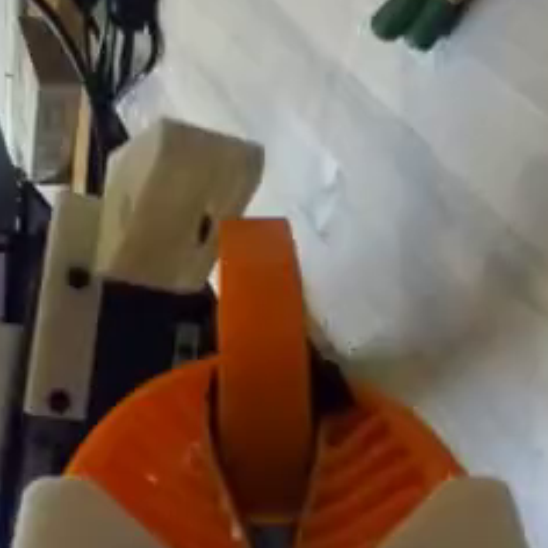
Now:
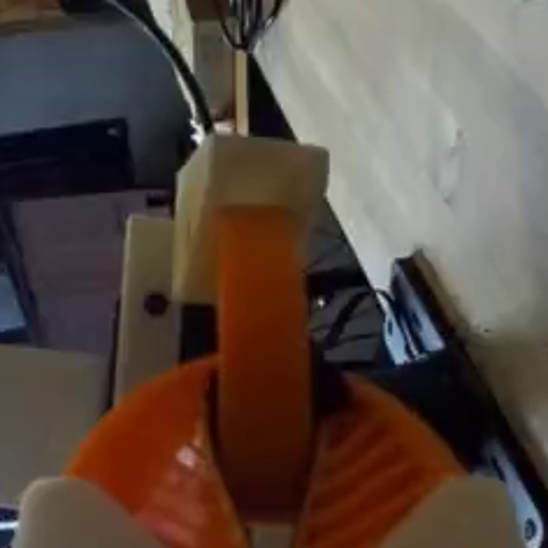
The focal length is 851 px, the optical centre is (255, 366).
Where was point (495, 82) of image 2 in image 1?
[381, 128]
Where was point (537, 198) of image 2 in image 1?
[416, 229]
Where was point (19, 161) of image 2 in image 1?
out of view
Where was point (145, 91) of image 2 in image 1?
out of view
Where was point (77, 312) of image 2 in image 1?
out of view
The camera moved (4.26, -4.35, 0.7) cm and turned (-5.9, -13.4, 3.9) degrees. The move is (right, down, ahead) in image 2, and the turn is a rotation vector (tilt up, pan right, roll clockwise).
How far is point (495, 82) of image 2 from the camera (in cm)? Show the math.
In image 1: (381, 128)
Lens distortion: small
With the camera's turn undone = (381, 128) rotated by (5.9, 13.4, -3.9) degrees = (583, -5)
Shift in x = 583 − 495 = 88 px
Pixels from centre = 583 − 255 = 328 px
Depth = (focal length × move right − pixels from centre × move ahead) ÷ shift = (851 × 4.26 − 328 × 0.7) ÷ 88 = (3625.26 − 229.6) ÷ 88 = 3395.66 ÷ 88 = 38.6 cm
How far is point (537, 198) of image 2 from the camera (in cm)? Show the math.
In image 1: (416, 229)
Lens distortion: small
With the camera's turn undone = (416, 229) rotated by (5.9, 13.4, -3.9) degrees = (628, 104)
Shift in y = 104 − 198 = -94 px
Pixels from centre = 104 − 366 = -262 px
Depth = (focal length × move down − pixels from centre × move ahead) ÷ shift = (851 × (-4.35) − (-262) × 0.7) ÷ (-94) = (-3701.85 − (-183.4)) ÷ (-94) = -3518.45 ÷ (-94) = 37.4 cm
